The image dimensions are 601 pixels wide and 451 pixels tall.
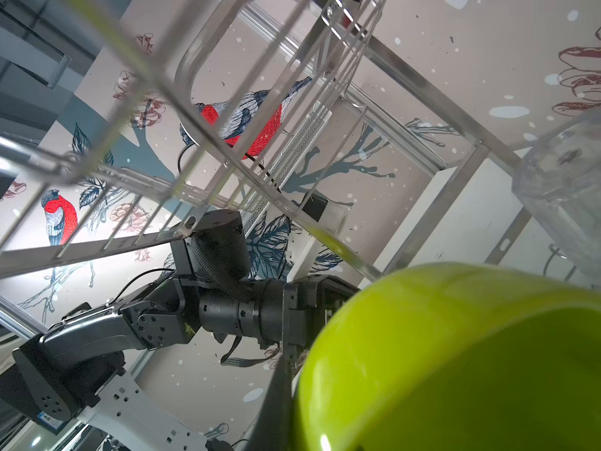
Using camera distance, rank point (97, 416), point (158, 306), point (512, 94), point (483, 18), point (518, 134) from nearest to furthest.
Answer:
point (158, 306) → point (483, 18) → point (97, 416) → point (512, 94) → point (518, 134)

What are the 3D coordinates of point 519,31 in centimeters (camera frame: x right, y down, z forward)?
(29.6, -24.6, 33.6)

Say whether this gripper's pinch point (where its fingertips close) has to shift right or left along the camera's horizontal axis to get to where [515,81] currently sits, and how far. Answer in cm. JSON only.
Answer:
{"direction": "right", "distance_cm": 33.8}

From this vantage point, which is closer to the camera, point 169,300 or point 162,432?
point 169,300

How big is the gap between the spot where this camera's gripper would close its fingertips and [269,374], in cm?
77.1

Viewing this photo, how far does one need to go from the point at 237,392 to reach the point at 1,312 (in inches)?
26.75

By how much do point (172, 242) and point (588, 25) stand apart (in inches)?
20.20

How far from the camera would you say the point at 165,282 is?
292 mm

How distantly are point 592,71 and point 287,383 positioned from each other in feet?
1.631

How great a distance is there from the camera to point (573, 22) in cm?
29.1

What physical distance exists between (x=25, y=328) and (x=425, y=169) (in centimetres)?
120.2

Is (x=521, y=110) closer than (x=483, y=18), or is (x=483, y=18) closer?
(x=483, y=18)

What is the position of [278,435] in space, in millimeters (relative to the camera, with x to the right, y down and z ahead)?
(-5, 47, 61)

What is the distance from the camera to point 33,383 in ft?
1.132

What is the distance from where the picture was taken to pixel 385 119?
2.290ft

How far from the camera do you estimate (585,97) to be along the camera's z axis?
34.0 centimetres

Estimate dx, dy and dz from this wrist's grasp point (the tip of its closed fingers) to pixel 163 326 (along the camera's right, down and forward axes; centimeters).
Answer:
(-14.7, 5.1, 17.9)

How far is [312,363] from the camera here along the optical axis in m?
0.074

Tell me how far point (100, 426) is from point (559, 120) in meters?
0.828

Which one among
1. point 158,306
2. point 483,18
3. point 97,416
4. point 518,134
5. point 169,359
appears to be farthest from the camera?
point 169,359

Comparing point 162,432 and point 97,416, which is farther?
point 162,432

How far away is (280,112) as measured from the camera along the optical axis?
722 mm

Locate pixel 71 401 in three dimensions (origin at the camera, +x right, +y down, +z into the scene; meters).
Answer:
(-0.317, 0.228, 0.357)

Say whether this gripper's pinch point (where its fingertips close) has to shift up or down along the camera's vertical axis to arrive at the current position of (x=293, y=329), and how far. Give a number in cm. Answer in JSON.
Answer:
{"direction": "down", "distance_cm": 3.3}

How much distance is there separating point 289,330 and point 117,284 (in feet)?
2.444

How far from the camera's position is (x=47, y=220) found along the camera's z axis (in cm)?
73.2

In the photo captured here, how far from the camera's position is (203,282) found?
25.9cm
